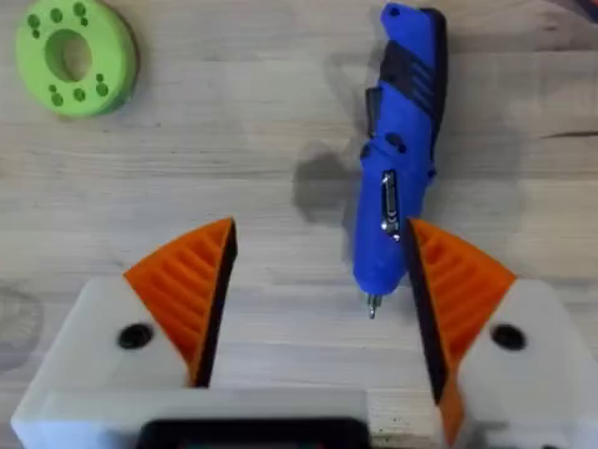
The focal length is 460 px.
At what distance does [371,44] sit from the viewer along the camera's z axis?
332 mm

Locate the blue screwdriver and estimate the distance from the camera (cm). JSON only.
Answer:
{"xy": [400, 150], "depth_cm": 30.9}

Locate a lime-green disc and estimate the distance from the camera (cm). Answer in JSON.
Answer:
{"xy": [77, 56], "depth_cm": 36.3}

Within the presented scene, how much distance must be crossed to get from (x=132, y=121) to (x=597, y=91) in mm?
353

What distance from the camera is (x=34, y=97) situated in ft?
1.242

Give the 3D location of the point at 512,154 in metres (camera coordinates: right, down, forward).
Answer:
(0.161, -0.053, 0.337)

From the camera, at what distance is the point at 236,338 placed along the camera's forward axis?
407mm

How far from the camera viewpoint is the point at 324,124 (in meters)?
0.351

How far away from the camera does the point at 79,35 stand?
355 millimetres

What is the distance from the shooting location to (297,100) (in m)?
0.349

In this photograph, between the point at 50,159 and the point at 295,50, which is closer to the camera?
the point at 295,50

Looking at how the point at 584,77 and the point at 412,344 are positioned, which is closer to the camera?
the point at 584,77

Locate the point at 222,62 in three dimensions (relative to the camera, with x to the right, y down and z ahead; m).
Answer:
(-0.059, -0.124, 0.350)

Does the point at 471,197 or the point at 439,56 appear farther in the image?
the point at 471,197

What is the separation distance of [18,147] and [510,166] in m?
0.400

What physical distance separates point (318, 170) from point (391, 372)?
18.6 cm

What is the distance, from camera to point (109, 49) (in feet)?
1.111

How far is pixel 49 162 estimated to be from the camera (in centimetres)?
39.1
